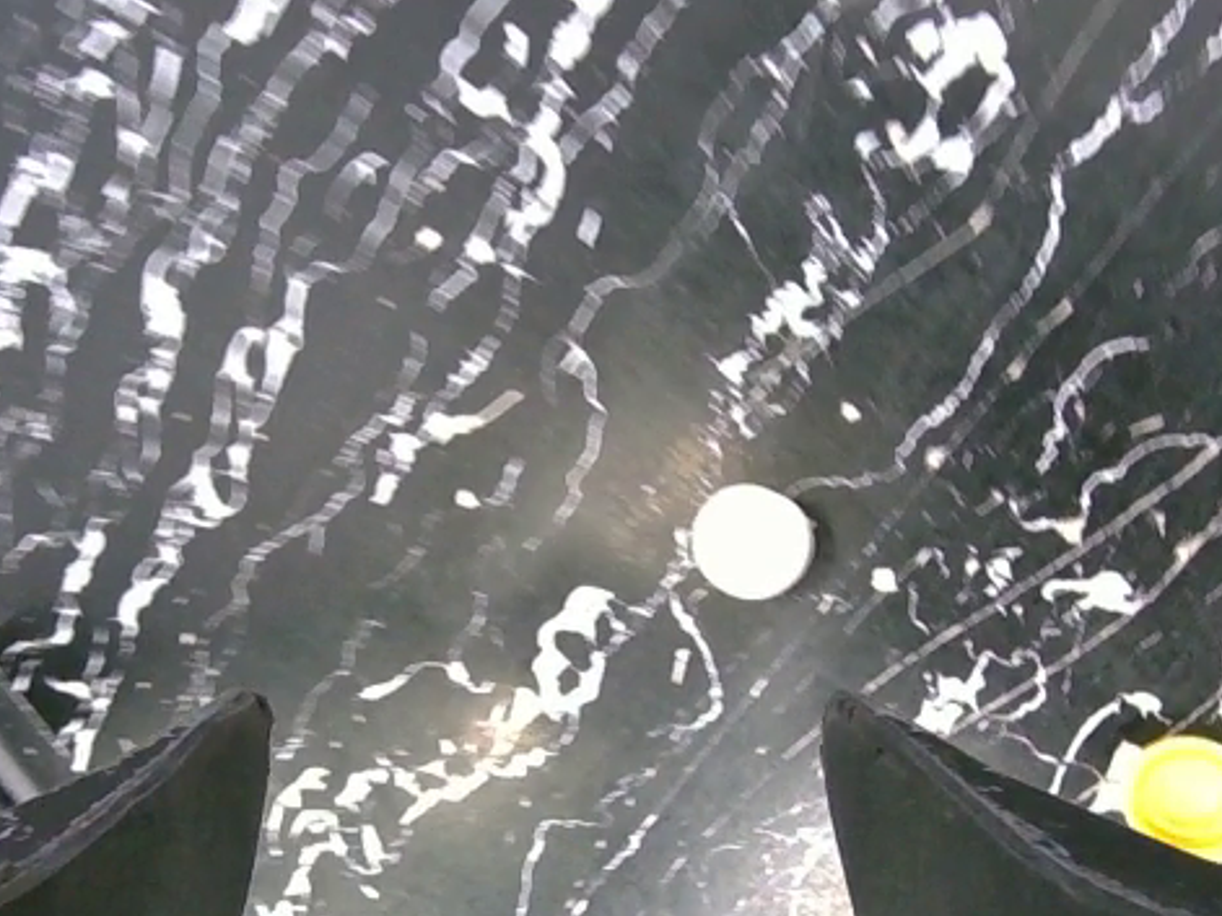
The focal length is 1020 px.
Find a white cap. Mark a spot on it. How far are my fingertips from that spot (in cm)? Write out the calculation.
Where the fingertips would meet: at (550, 722), depth: about 14.9 cm
White cap: at (751, 533), depth: about 29.0 cm
Forward = object depth - fingertip depth = 29.0 - 14.9 = 14.1 cm
Right of the fingertips: about 5.5 cm
Down from the fingertips: about -3.5 cm
Distance = sqrt(forward^2 + right^2 + down^2) = sqrt(14.1^2 + 5.5^2 + (-3.5)^2) = 15.5 cm
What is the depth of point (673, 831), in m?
0.31
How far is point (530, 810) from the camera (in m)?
0.33
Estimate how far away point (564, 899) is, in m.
0.33
